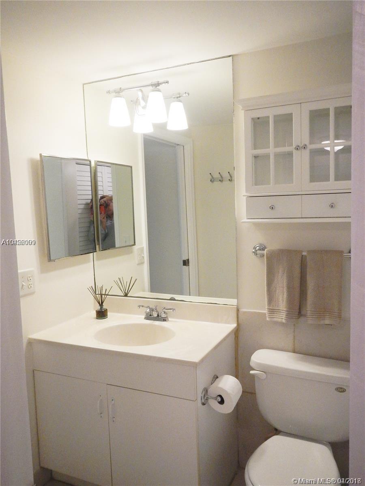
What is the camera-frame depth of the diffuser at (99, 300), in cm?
232.5
